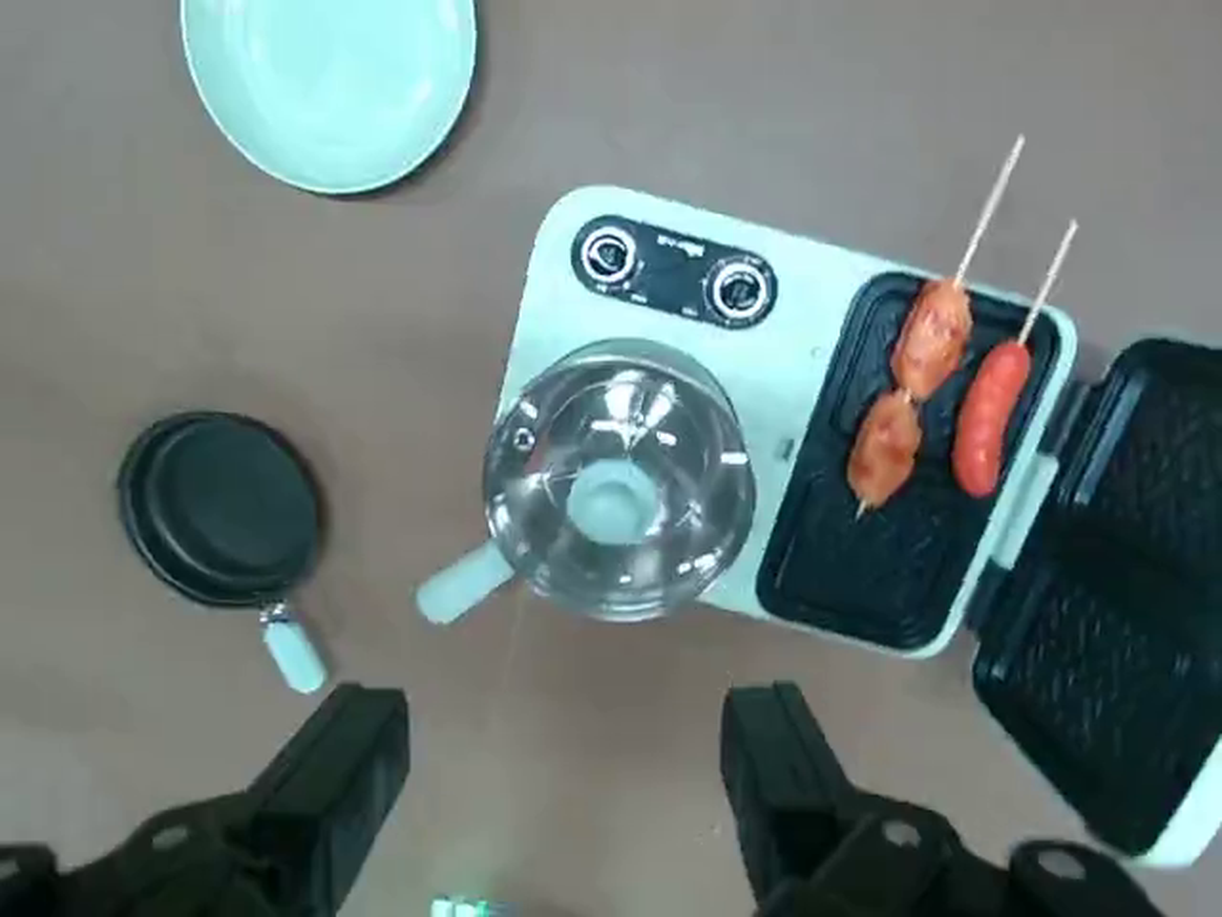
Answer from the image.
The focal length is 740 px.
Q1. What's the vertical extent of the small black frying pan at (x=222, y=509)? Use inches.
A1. 1.1

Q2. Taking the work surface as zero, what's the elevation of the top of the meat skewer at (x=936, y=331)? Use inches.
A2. 3.1

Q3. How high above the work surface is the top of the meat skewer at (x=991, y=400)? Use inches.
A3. 2.9

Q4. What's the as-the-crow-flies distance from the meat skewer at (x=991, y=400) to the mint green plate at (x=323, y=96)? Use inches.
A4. 19.4

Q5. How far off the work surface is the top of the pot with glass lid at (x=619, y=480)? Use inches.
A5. 6.9

